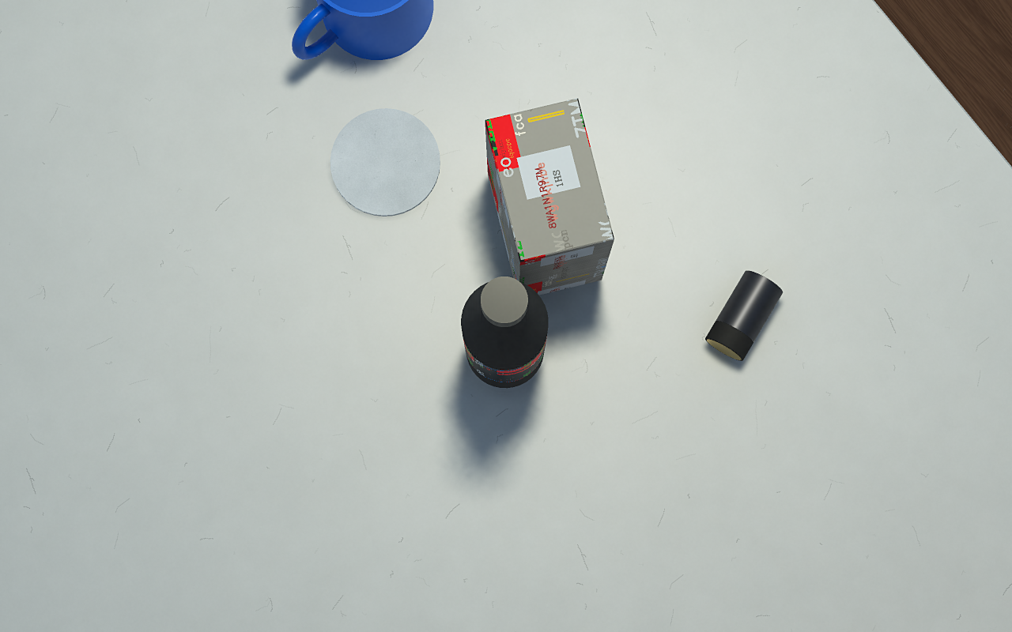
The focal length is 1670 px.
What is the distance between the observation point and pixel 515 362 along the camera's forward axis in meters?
1.138

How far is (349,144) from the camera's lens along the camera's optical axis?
1302mm

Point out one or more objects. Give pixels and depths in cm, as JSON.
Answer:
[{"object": "coaster", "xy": [385, 162], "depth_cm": 130.0}, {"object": "mug", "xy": [365, 28], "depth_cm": 124.2}]

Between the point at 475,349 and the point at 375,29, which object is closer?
the point at 475,349

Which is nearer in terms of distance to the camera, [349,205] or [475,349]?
[475,349]

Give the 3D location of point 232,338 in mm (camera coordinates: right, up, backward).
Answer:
(-210, -17, -1283)

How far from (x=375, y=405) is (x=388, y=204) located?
0.513 ft

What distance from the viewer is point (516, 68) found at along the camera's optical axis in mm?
1316

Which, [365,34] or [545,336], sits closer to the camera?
[545,336]

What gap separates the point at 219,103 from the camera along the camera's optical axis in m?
1.312

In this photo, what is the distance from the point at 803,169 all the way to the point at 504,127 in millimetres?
282

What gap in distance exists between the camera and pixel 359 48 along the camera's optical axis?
1293mm

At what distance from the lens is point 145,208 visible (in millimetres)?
1299

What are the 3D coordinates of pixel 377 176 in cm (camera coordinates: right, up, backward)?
(-10.0, 10.8, -129.8)

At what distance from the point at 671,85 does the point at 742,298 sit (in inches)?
7.22

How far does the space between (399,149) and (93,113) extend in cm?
24.2

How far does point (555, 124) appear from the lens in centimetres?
114.4

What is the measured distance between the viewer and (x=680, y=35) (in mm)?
1320
